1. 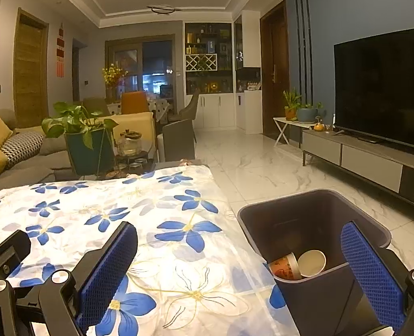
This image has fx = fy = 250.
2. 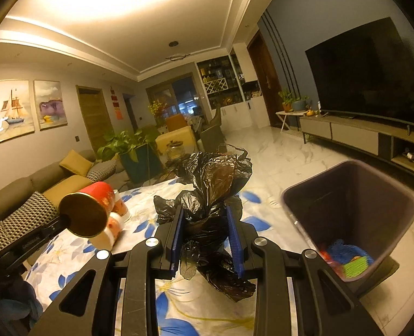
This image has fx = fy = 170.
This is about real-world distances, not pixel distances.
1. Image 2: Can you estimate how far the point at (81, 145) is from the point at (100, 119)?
103 cm.
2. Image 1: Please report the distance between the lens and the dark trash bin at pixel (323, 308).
33 cm.
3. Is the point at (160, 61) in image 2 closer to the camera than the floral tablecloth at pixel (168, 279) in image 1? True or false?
False.
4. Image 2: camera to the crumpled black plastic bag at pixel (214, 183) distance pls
13 cm.
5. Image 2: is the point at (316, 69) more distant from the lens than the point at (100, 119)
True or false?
False.
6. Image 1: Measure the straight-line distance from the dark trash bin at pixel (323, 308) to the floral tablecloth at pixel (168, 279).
26 cm.
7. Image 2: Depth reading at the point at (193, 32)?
277 cm.
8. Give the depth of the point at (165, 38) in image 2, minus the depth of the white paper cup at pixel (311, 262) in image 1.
220 cm.
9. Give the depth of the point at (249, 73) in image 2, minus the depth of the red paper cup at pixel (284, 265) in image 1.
338 cm.
